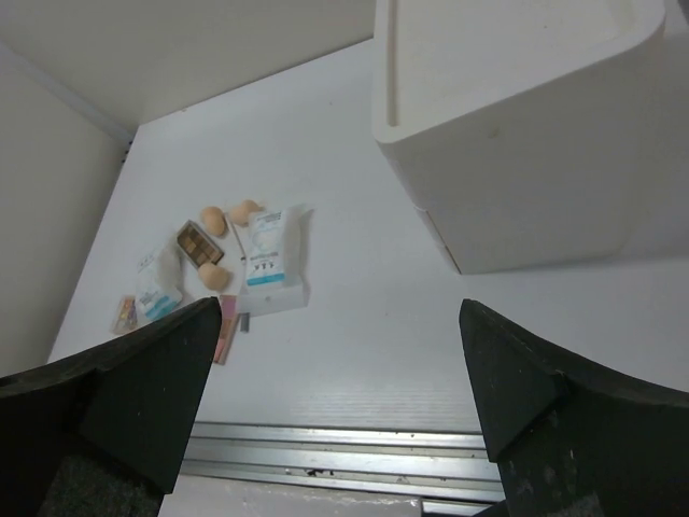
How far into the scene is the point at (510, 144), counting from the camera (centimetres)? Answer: ~31.7 centimetres
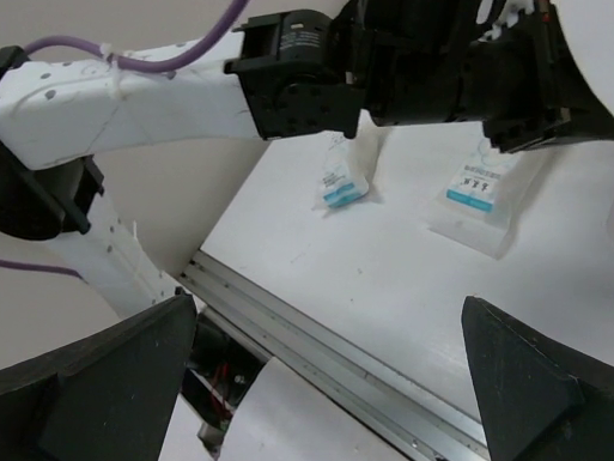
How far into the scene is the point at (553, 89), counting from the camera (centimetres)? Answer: ~31.0 centimetres
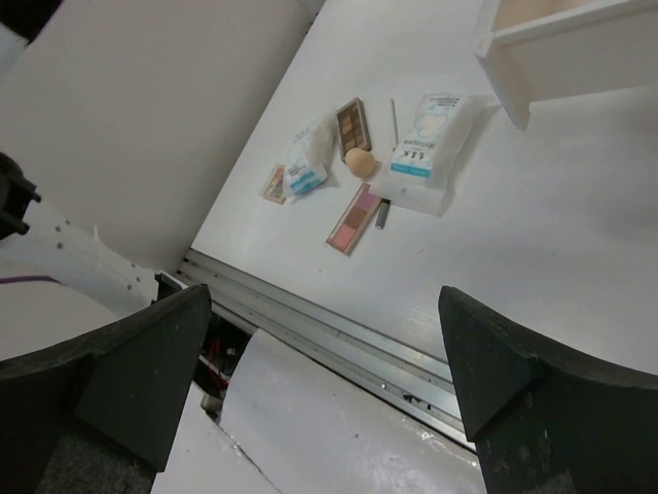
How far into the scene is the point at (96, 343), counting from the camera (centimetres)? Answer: ~8.9 centimetres
